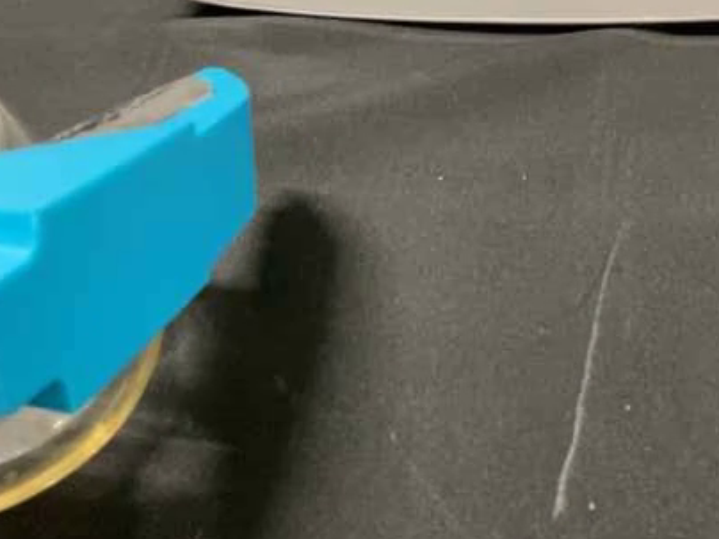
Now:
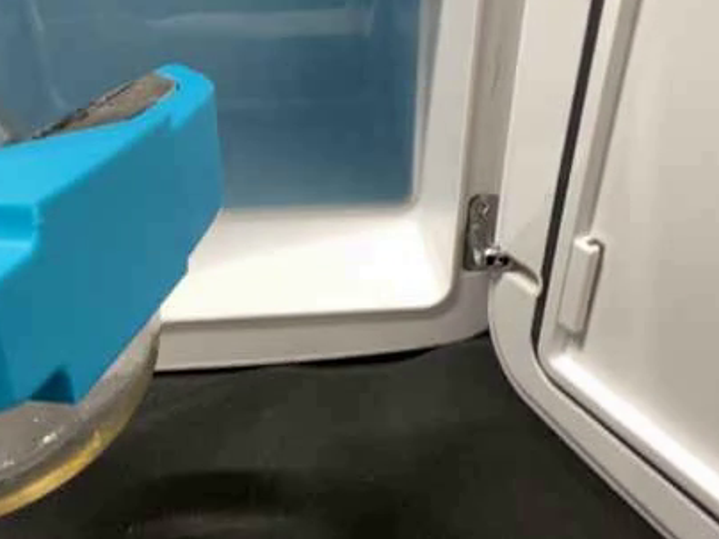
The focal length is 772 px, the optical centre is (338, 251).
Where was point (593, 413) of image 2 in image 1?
out of view
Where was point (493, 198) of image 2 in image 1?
out of view
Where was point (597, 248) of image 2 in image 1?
out of view
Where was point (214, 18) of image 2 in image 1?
out of view
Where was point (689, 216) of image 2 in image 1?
out of view
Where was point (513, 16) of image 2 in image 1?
out of view
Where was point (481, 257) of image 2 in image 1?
out of view
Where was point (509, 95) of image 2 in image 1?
out of view
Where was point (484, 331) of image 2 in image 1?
out of view
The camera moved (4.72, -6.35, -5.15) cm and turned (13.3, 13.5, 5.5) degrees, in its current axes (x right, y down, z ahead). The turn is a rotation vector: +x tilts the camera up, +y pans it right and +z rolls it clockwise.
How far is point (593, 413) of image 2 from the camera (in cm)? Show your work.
Match in image 1: out of view, so can't triangulate
Estimated depth ≈ 26.7 cm
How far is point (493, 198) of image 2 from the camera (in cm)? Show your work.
Match in image 1: out of view, so can't triangulate
Estimated depth ≈ 28.7 cm
